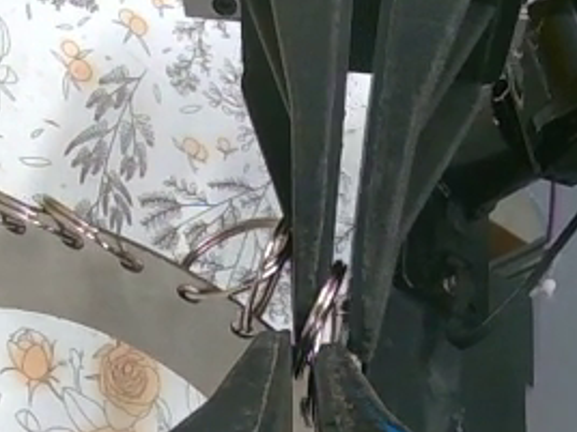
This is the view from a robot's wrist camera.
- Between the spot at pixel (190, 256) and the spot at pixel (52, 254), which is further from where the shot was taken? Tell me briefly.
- The spot at pixel (190, 256).
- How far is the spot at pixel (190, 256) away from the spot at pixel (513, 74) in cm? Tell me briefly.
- They're about 20.7 cm apart.
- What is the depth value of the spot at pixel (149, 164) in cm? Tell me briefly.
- Approximately 37.9 cm.
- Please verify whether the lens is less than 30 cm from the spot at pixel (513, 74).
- No
